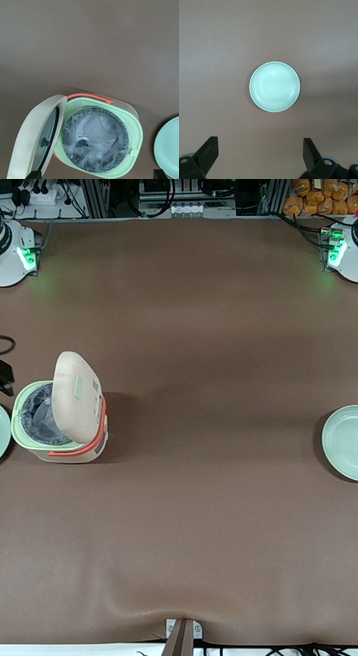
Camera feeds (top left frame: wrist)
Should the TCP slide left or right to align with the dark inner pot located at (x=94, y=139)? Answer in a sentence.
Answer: For alignment with the dark inner pot located at (x=94, y=139), the direction of travel is left.
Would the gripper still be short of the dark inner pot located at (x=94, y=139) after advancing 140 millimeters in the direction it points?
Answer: Yes
